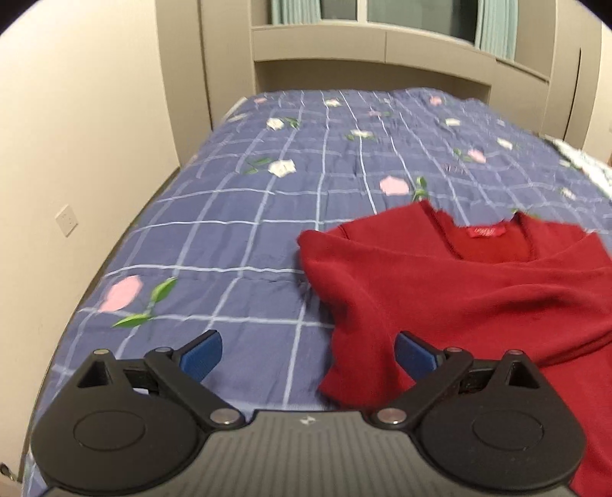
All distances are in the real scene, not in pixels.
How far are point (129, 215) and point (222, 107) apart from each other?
78.3cm

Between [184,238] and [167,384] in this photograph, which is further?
[184,238]

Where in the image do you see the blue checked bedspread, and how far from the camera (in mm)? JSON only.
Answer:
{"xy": [237, 214], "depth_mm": 326}

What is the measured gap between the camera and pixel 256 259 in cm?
27.1

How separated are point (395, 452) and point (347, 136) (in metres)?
0.57

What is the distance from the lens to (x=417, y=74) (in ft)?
4.17

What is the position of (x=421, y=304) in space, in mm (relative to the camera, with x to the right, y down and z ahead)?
(89, 30, 213)

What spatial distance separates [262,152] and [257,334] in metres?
0.36

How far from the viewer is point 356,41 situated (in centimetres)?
110.6

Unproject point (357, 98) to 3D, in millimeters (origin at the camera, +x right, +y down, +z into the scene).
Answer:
(160, -561, 822)

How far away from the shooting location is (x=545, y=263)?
253 mm

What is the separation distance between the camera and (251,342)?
203mm

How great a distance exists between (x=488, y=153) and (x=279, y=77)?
4.354 ft

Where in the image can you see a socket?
(65, 220)

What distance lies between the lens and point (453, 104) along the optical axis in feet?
2.57

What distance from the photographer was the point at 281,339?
0.679 feet

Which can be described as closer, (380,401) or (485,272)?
(380,401)

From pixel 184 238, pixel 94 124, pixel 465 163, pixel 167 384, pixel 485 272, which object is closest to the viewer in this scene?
pixel 167 384

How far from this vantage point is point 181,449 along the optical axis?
0.04m
